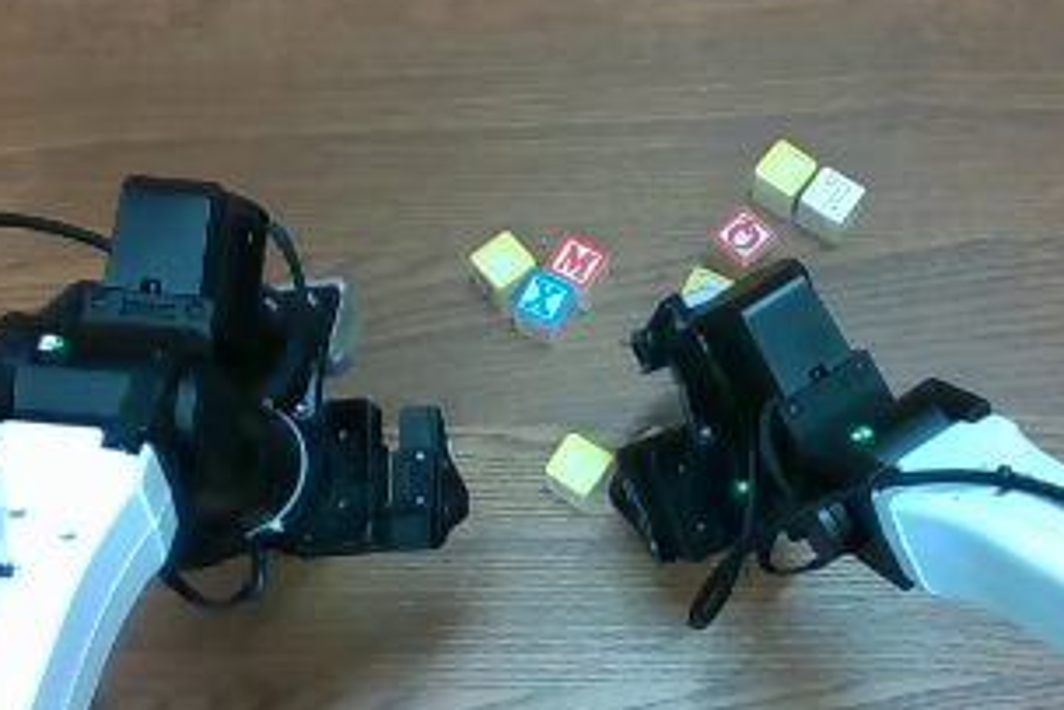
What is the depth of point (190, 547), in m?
0.722
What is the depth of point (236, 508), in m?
0.659
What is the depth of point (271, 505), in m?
0.675
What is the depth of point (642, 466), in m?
0.832
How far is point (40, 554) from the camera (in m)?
0.493
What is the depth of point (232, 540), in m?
0.716
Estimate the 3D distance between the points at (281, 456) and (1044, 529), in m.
0.310
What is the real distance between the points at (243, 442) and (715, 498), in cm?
26.9
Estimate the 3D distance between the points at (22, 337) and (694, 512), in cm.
37.4
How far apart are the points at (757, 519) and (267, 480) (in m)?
0.257
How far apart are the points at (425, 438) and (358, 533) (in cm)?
5.7
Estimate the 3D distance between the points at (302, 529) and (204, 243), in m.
0.149
